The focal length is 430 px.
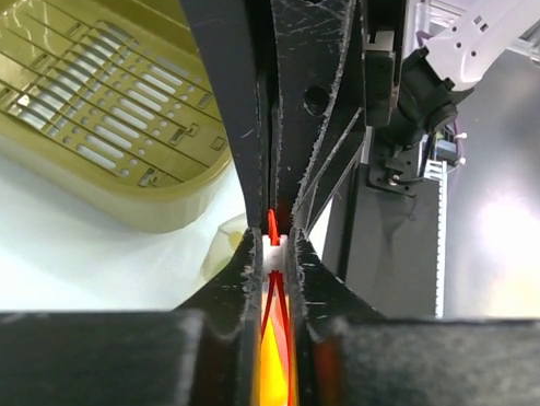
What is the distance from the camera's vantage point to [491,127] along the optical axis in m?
0.641

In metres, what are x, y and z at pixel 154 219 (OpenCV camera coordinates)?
(-0.109, 0.014, 0.406)

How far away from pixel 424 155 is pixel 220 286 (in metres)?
0.545

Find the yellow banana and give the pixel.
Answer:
(273,372)

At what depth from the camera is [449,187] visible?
0.582 meters

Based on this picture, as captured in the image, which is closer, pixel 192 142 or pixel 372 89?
pixel 372 89

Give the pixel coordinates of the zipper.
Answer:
(274, 224)

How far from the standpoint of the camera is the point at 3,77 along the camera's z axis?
1.597 feet

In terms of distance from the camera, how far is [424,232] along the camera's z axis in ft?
1.786

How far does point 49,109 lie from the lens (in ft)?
1.591

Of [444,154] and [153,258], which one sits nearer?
[153,258]

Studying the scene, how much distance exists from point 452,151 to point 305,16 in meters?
0.554

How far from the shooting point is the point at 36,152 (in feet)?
1.053

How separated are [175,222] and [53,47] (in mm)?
279

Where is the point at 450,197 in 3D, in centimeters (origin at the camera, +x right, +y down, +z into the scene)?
(24.7, -0.9, 57.6)

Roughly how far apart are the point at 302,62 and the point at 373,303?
42.8cm

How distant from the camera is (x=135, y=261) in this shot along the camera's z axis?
1.499 ft

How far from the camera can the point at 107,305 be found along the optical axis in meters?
0.435

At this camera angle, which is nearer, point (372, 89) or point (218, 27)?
point (218, 27)
